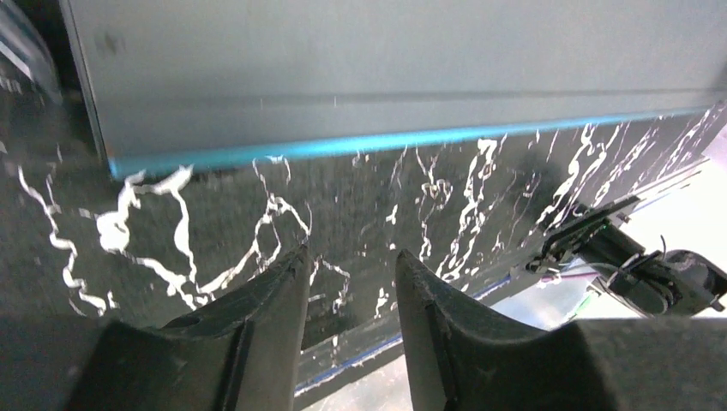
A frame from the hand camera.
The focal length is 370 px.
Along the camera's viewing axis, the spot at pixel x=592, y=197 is 44.6 cm out.
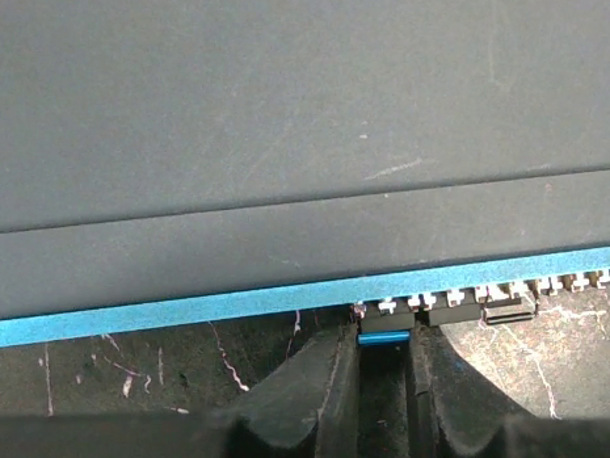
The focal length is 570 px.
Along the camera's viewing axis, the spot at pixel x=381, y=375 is 15.0 cm out.
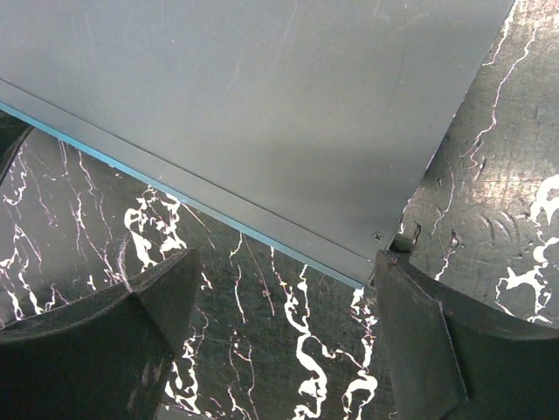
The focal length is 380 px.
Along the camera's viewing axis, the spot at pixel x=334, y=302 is 26.6 cm out.
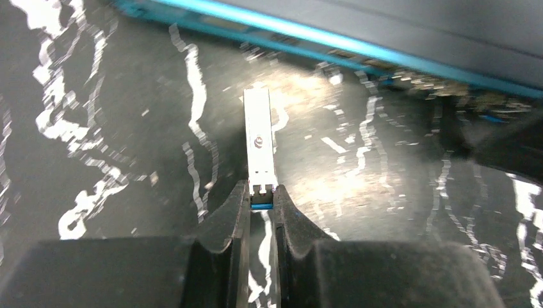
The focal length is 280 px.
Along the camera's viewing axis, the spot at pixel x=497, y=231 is 20.5 cm out.
